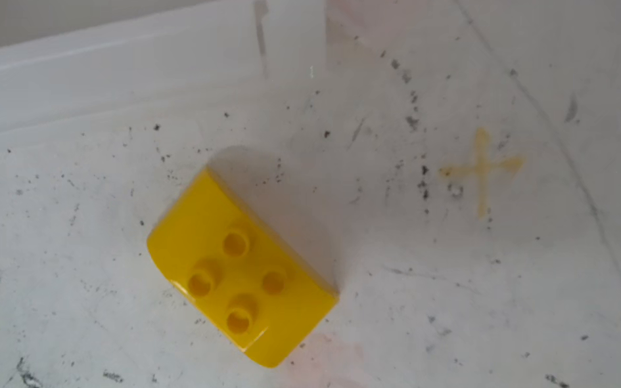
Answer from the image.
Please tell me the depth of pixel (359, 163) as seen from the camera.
0.153 meters
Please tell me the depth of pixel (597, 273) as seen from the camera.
0.161 meters
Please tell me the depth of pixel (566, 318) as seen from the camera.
0.163 meters
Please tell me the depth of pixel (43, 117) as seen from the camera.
0.112 meters
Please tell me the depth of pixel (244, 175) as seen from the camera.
0.152 meters
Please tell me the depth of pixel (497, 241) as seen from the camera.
0.159 meters
